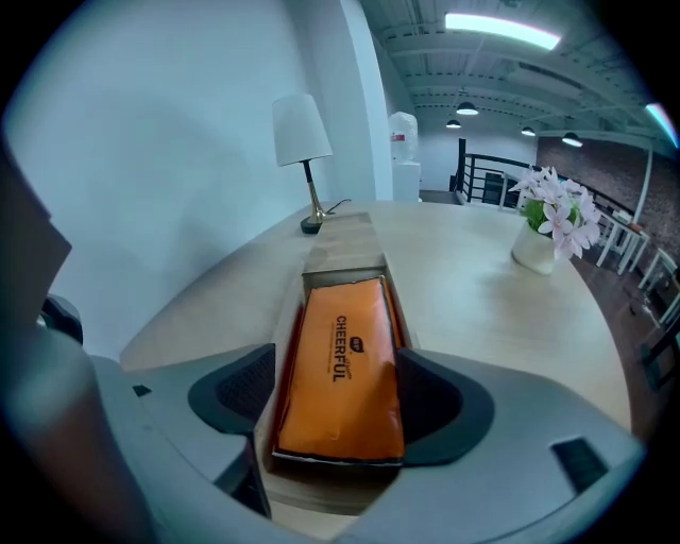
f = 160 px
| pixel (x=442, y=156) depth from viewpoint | 347 cm |
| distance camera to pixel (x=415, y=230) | 40 cm |
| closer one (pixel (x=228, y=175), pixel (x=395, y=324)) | pixel (x=395, y=324) |
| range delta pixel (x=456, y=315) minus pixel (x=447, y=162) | -328 cm |
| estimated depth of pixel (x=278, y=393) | 9 cm |
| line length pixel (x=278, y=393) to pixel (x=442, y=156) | 557 cm |
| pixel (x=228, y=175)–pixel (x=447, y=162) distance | 535 cm |
